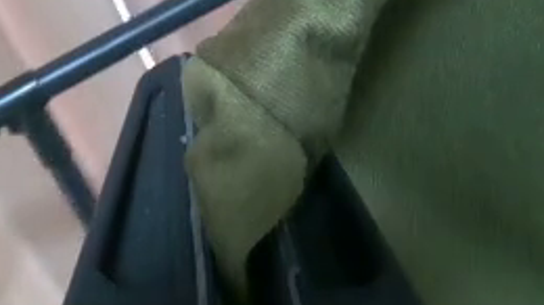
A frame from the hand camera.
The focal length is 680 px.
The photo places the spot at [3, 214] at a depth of 27.8 inches.
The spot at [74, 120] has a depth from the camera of 28.7 inches.
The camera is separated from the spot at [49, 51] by 26.0 inches.
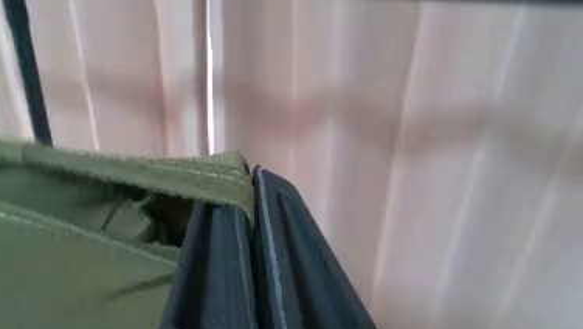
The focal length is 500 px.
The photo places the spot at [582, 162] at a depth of 27.0 inches.
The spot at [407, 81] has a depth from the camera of 25.9 inches.
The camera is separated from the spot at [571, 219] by 28.9 inches.
